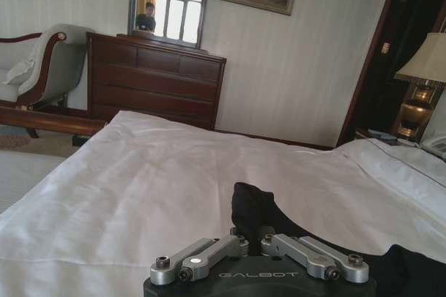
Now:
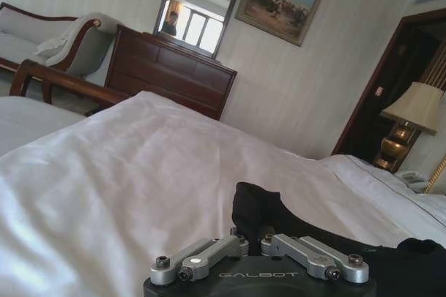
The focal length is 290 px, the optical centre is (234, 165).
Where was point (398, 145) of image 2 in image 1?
[420, 110]
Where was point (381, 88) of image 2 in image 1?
[387, 44]
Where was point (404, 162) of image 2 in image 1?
[428, 125]
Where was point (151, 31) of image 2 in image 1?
[125, 32]
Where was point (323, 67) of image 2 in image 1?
[319, 33]
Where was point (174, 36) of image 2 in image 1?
[152, 30]
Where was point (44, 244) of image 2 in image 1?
out of view
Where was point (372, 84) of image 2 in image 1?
[376, 41]
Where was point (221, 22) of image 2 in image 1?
[200, 4]
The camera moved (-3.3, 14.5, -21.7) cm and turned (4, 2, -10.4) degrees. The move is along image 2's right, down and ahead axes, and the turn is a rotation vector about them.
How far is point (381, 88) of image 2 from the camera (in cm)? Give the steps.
Match in image 1: (387, 44)
Lens distortion: small
Without the rotation = (387, 44) rotated by (-4, -2, 10.4) degrees = (388, 96)
Shift in y = 96 − 88 = 8 px, too small to triangulate
Depth by eye ≈ 331.9 cm
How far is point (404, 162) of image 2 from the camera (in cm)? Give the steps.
Match in image 1: (428, 125)
Lens distortion: small
Without the rotation = (428, 125) rotated by (-4, -2, 10.4) degrees = (415, 180)
Shift in y = 180 − 162 = 18 px
Pixels from centre = 180 − 165 = 15 px
Depth = (focal length × move down − pixels from centre × move ahead) ÷ shift = (290 × 14.5 − 15 × (-21.7)) ÷ 18 = (4205 − (-325.5)) ÷ 18 = 4530.5 ÷ 18 = 251.7 cm
